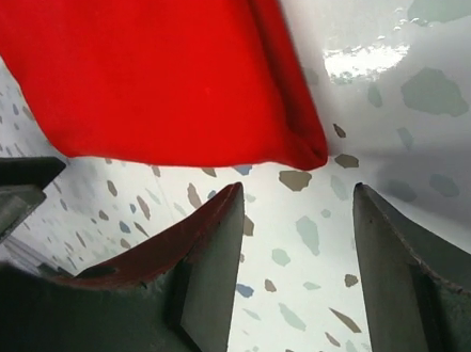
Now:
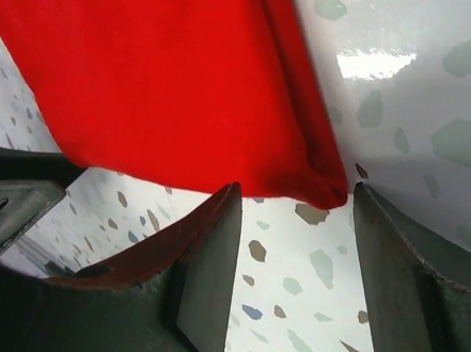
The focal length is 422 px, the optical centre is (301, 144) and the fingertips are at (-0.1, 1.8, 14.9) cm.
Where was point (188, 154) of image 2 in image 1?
[175, 130]
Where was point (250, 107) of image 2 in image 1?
[231, 74]
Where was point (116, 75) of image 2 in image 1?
[102, 57]
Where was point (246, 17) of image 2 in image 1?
out of view
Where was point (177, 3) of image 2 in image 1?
out of view
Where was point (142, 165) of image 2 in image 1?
[130, 147]
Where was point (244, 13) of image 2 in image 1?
out of view
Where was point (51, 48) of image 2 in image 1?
[37, 37]
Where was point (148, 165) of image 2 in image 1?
[136, 146]
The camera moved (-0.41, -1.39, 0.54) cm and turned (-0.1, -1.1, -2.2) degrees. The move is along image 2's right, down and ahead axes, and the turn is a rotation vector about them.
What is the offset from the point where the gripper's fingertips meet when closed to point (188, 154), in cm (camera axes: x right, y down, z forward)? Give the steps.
Same point in image 1: (175, 130)
Lens distortion: small
Corrected for the turn = (175, 130) rotated by (0.1, 1.1, 2.2) degrees = (184, 125)
Disparity in y = 125 - 154 = -29 px
Pixels from centre = 125 - 144 = -19 px
Depth = (focal length · move down - pixels from centre · move ahead) / disparity = (422 · (-1.39) - (-19) · 0.54) / (-29) = (-586.58 - (-10.26)) / (-29) = -576.32 / (-29) = 19.9 cm
Right of the camera = (x - centre x) · depth / focal length = (188 - 301) · 19.9 / 422 = -5.3 cm
Down from the camera = (y - centre y) · depth / focal length = (154 - 144) · 19.9 / 422 = 0.5 cm
Offset = (right, down, depth) - fingertips = (-5.3, 0.5, 19.9) - (-0.1, 1.8, 14.9) = (-5.2, -1.3, 5.0) cm
Would closing now pinch that exact spot? no
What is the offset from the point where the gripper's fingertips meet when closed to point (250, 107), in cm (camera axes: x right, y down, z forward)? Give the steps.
Same point in image 1: (231, 74)
Lens distortion: small
Corrected for the turn = (231, 74) rotated by (0.1, 1.1, 2.2) degrees = (242, 71)
Disparity in y = 71 - 107 = -36 px
Pixels from centre = 71 - 144 = -73 px
Depth = (focal length · move down - pixels from centre · move ahead) / disparity = (422 · (-1.39) - (-73) · 0.54) / (-36) = (-586.58 - (-39.42)) / (-36) = -547.16 / (-36) = 15.2 cm
Right of the camera = (x - centre x) · depth / focal length = (250 - 301) · 15.2 / 422 = -1.8 cm
Down from the camera = (y - centre y) · depth / focal length = (107 - 144) · 15.2 / 422 = -1.3 cm
Offset = (right, down, depth) - fingertips = (-1.8, -1.3, 15.2) - (-0.1, 1.8, 14.9) = (-1.7, -3.1, 0.3) cm
Would closing now pinch that exact spot? no
